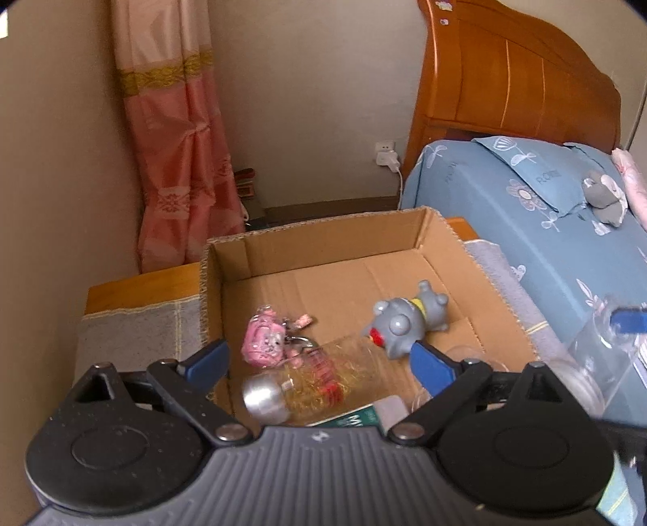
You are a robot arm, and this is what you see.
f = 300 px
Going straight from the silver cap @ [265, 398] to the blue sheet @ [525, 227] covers 74.4cm.
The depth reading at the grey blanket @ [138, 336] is 27.0cm.
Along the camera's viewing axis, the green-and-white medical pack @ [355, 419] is 18.5cm out.
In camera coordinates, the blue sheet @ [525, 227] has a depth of 63.6cm.
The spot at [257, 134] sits 96.4cm from the camera.
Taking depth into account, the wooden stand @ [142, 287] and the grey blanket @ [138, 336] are 6.8cm apart.
